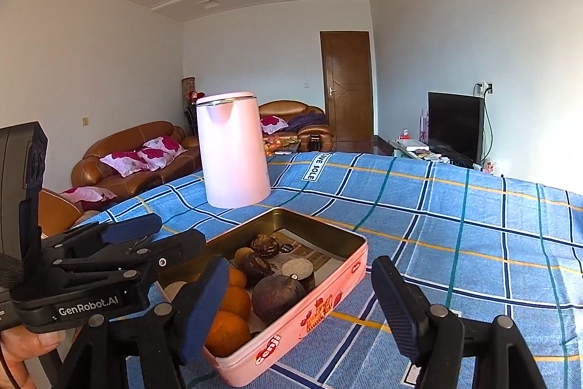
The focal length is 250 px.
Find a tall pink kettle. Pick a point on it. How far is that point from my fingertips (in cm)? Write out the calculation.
Where the fingertips would meet: pixel (301, 262), depth: about 12.9 cm
Tall pink kettle: pixel (231, 147), depth: about 43.1 cm
Forward = object depth - fingertip depth = 43.1 - 12.9 = 30.2 cm
Right of the fingertips: about -12.1 cm
Down from the fingertips: about -11.9 cm
Total distance = sqrt(forward^2 + right^2 + down^2) = sqrt(30.2^2 + (-12.1)^2 + (-11.9)^2) = 34.6 cm
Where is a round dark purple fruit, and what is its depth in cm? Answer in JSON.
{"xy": [274, 294], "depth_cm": 19.5}
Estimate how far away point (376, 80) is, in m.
3.961
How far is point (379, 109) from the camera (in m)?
4.054
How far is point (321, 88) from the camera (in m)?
4.049
